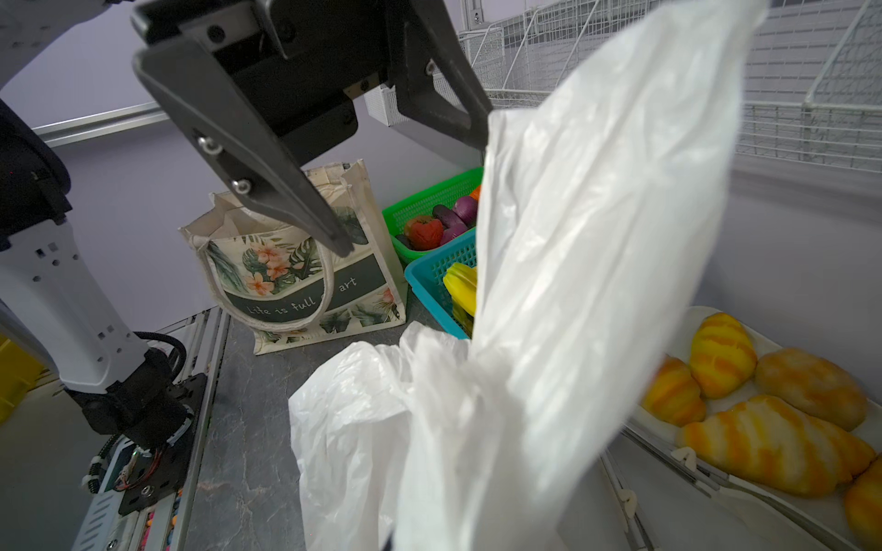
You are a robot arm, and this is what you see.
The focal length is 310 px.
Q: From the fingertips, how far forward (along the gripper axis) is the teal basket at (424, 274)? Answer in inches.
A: About 15.8 in along the axis.
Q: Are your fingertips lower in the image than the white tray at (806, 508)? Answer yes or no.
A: No.
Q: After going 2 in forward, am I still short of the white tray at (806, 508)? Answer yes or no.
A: Yes.
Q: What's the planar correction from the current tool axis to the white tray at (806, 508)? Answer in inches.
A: Move 12.6 in right and 8.4 in down.
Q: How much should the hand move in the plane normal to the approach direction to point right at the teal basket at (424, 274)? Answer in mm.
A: It's 31 mm left and 161 mm down.
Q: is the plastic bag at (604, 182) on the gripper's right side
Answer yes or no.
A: Yes.
